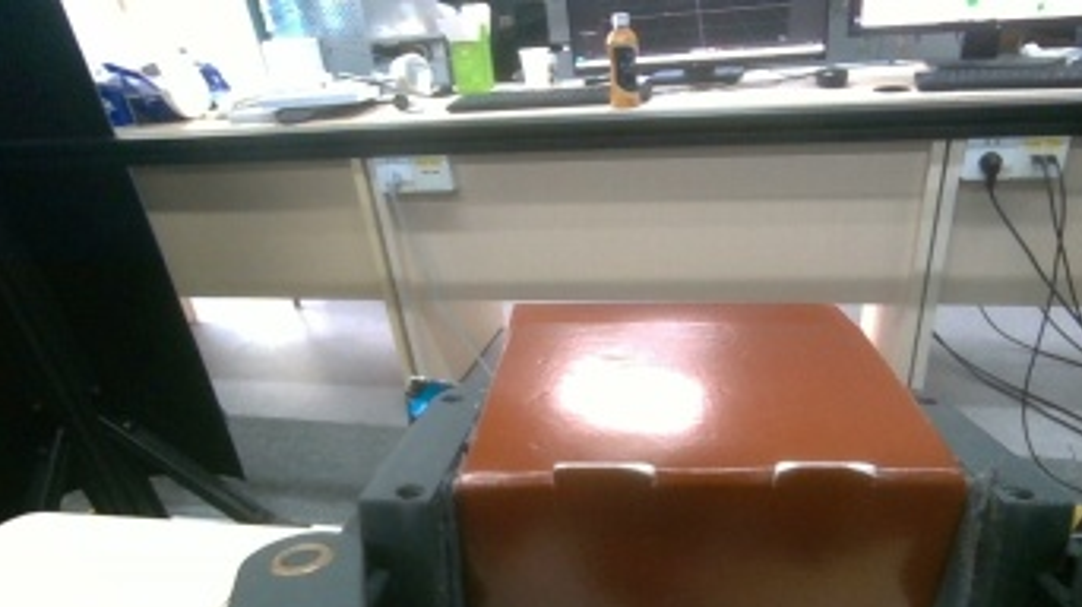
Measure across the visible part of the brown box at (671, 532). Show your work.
Real size ≈ 5.3 cm
Edges: (460, 532), (953, 532)
Size in the image = 953 − 460 = 493 px
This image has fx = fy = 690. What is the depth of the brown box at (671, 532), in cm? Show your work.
Distance from the camera = focal length × real size ÷ size in the image = 690 × 5.3 ÷ 493 = 7.4 cm
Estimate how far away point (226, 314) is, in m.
2.410
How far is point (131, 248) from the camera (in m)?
1.123
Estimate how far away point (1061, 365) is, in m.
1.741
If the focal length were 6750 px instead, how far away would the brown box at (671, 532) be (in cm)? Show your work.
Distance from the camera = focal length × real size ÷ size in the image = 6750 × 5.3 ÷ 493 = 72.6 cm
